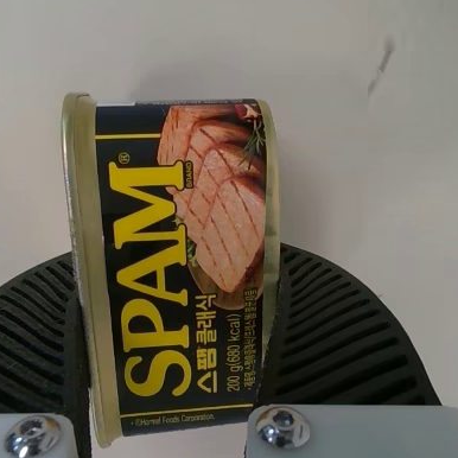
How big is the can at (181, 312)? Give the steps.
Actual span ≈ 7.6 cm
Opposite edges: (165, 102), (191, 427)
Span in the image = √((191 − 165)² + (427 − 102)²) = 326 px
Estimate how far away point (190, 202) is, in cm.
10.0
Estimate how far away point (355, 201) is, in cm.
18.5
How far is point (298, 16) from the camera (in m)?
0.16
